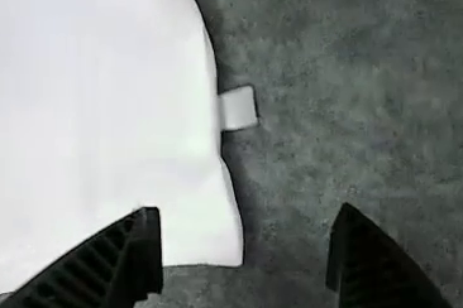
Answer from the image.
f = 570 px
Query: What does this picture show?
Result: A white, cloth-like item with a small tab on its edge lies on a dark grey surface, with two black gripper fingers at the bottom of the view.
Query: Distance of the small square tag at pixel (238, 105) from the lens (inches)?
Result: about 8.2 inches
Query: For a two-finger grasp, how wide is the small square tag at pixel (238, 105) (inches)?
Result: about 0.5 inches
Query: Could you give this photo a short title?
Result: White cloth between gripper fingers
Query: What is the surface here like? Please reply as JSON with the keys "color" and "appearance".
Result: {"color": "dark grey", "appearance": "mottled"}
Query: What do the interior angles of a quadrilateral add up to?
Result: 360 degrees
